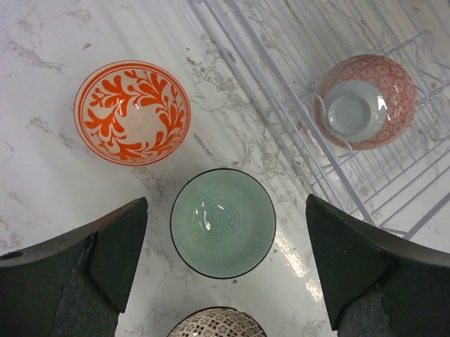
Q: Say whether the green ribbed bowl seen at [222, 217] is less than 8 centimeters from the pincer tips. Write 1 for yes and 0 for no.
A: 0
Q: Which way must you shift to be aligned with the dish rack seen at [280, 45]: left or right?
A: right
Q: After going 8 centimeters forward, am I still short of the orange floral bowl seen at [131, 108]? Write 1 for yes and 0 for no.
A: 1
Q: How much approach distance remains between the fingertips and the dish rack seen at [280, 45] in cm?
A: 32.4 centimeters
Q: Tell me which way, left or right, the TCP should go for the orange floral bowl seen at [131, 108].
A: left
